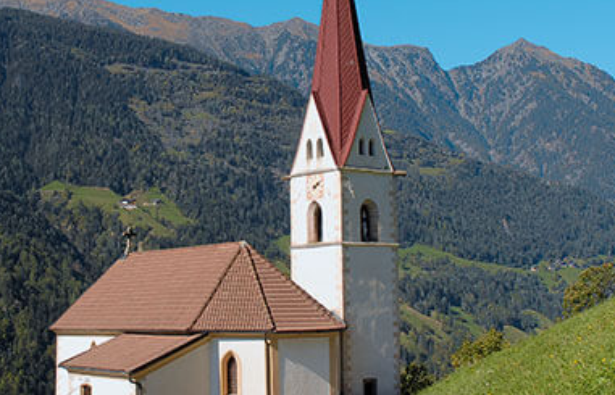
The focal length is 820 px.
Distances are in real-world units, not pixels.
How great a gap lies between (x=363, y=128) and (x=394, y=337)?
9.84 m

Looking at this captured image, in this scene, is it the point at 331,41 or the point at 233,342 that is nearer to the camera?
the point at 233,342

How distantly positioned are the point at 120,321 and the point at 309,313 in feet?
31.7

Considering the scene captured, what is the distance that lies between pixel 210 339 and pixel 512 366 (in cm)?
1691

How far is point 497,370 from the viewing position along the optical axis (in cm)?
1900

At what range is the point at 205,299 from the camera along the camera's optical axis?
3431 centimetres

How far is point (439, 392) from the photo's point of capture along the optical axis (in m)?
23.4

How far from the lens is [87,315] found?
41.7 metres

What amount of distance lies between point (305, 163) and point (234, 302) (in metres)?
8.29

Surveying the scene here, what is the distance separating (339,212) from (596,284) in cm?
3303

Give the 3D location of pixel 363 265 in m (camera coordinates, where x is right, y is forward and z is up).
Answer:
(2.55, 37.66, -3.07)

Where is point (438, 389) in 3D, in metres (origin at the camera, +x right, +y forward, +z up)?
(3.95, 25.38, -5.82)

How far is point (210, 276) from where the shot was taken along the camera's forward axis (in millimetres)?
35935

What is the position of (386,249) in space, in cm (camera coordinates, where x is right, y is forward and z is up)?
(368, 3874, -240)

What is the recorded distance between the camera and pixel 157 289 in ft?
126

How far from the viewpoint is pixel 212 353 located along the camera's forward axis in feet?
107

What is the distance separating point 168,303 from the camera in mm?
36286

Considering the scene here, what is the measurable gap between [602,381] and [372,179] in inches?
1107

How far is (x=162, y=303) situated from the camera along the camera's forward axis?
36.7m
